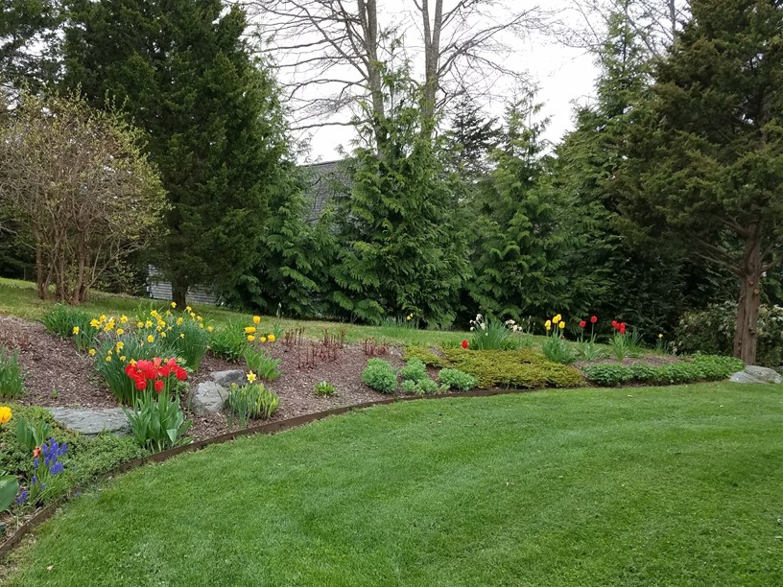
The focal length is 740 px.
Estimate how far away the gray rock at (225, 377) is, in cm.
590.0
